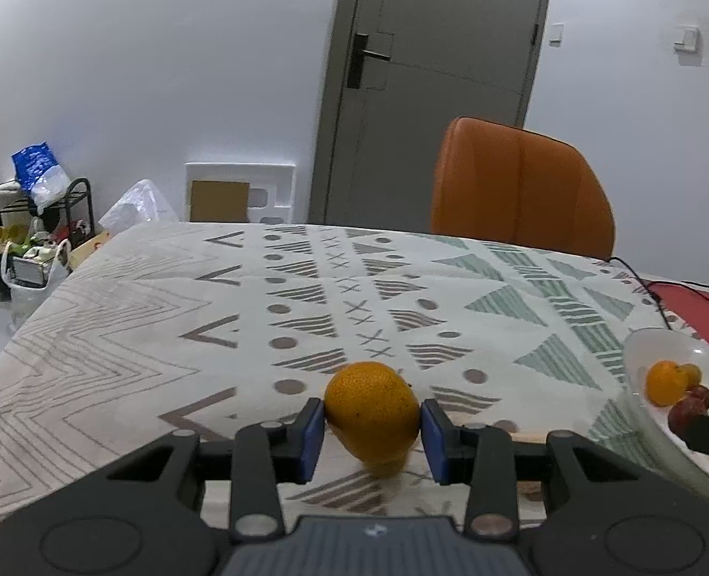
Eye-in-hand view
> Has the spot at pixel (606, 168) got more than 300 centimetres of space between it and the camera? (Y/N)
N
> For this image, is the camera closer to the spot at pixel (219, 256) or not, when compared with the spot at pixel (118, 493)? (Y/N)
N
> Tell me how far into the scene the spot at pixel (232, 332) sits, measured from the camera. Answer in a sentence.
The picture puts the spot at pixel (232, 332) at a depth of 26.7 centimetres.
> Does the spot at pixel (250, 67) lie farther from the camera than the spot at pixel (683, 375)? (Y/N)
Y
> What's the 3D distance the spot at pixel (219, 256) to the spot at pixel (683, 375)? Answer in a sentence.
In the real scene, the spot at pixel (219, 256) and the spot at pixel (683, 375) are separated by 41.6 centimetres, point to point.
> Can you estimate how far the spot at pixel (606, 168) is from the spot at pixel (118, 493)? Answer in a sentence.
A string stretched from the spot at pixel (118, 493) to the spot at pixel (606, 168) would measure 141.2 centimetres.
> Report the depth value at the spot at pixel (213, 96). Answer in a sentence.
From the viewpoint of this photo, the spot at pixel (213, 96) is 136.3 centimetres away.
